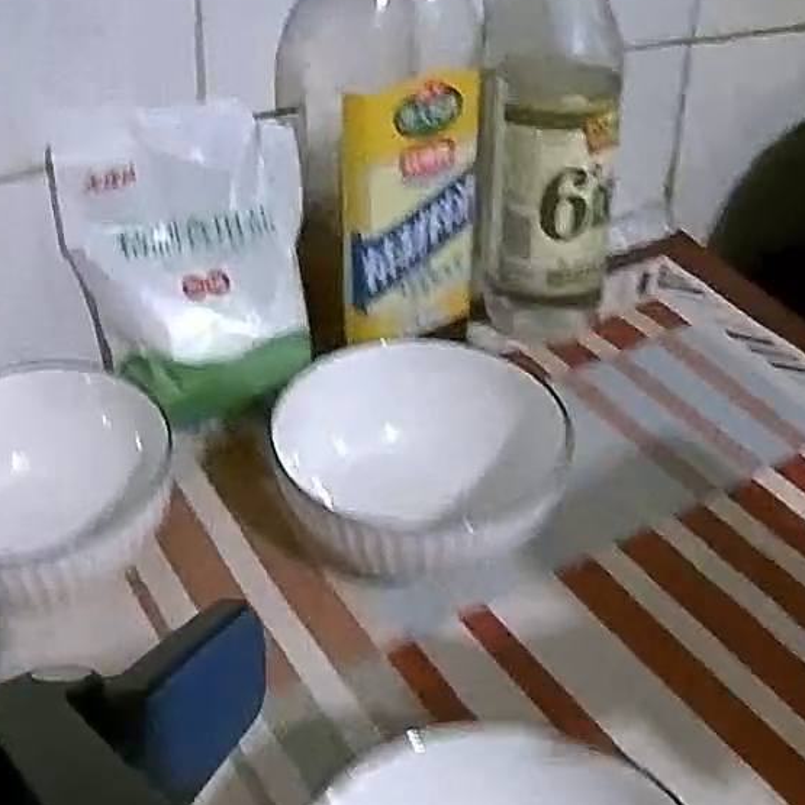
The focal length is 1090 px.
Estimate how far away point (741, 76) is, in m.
0.667
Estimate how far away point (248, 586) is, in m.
0.419
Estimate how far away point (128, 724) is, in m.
0.103
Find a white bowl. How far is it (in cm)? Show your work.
Pixel: (418, 453)
Endpoints: (279, 479), (572, 430)
Span in pixels = √((572 - 279)² + (479 - 430)²) = 297 px
Actual span ≈ 11.8 cm
Distance = focal length × actual span / span in pixels = 1090 × 11.8 / 297 = 43.3 cm
